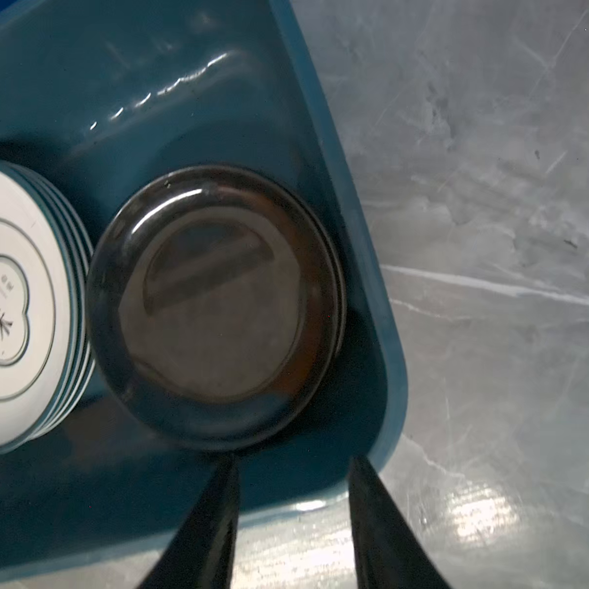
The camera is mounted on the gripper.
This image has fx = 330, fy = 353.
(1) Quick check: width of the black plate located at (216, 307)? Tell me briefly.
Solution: Best guess: 14.8 cm.
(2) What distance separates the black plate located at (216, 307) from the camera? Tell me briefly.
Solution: 20.0 cm from the camera.
